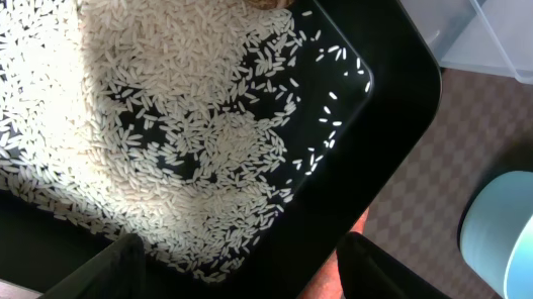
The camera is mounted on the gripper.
<question>Sharing only one half of the picture, right or left, which half would mostly show the light-blue cup at pixel (513, 223)?</question>
<answer>Right.</answer>
<question>Which direction, left or right, would a camera pan that heads away from the light-blue cup at pixel (513, 223)?</question>
<answer>Left.</answer>
